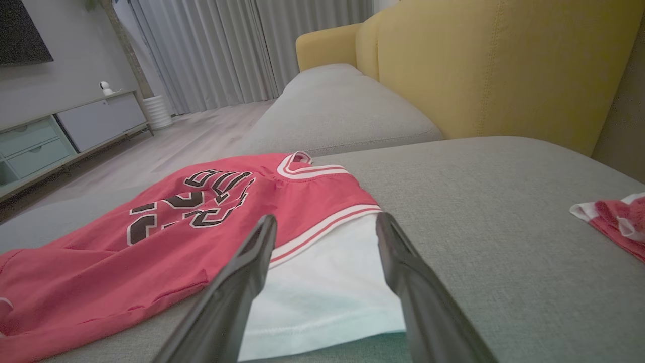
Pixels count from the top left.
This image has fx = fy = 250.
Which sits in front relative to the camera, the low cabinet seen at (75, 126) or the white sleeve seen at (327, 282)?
white sleeve

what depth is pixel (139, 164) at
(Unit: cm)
187.6

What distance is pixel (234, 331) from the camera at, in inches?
2.6

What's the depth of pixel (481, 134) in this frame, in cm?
53.9

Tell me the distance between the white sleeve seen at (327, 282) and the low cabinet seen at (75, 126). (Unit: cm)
263.6

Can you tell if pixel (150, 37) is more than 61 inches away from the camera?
yes

